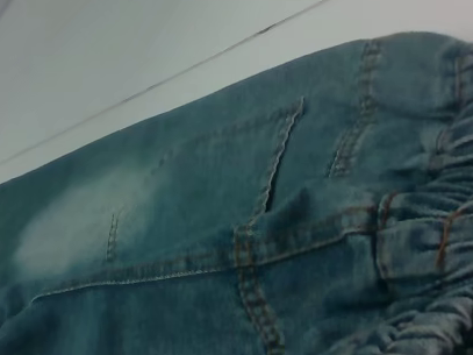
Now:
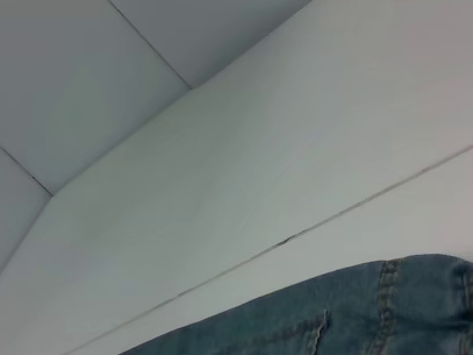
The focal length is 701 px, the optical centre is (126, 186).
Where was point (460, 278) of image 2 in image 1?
[451, 63]
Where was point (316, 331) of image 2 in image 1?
[291, 118]
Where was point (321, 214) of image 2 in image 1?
[306, 4]
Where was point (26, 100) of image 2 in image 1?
out of view
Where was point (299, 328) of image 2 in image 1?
[273, 116]
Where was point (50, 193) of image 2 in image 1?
out of view
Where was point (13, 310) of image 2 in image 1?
out of view
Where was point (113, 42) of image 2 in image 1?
out of view
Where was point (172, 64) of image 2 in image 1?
out of view
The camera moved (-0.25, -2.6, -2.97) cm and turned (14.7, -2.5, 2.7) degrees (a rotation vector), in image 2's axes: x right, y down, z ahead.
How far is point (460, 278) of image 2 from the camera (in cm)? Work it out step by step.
Match in image 1: (451, 63)
Lens distortion: small
Corrected for the turn = (451, 63) rotated by (-14.7, 2.5, -2.7) degrees = (482, 228)
Parallax in y = 228 − 278 = -50 px
Pixels from centre = 228 − 186 = 42 px
Depth = (focal length × move down − pixels from centre × move ahead) / parallax = (701 × (-2.6) − 42 × (-2.97)) / (-50) = (-1822.6 − (-124.74)) / (-50) = -1697.86 / (-50) = 34.0 cm
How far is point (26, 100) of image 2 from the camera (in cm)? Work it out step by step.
Match in image 1: out of view, so can't triangulate
Depth by eye ≈ 127.2 cm
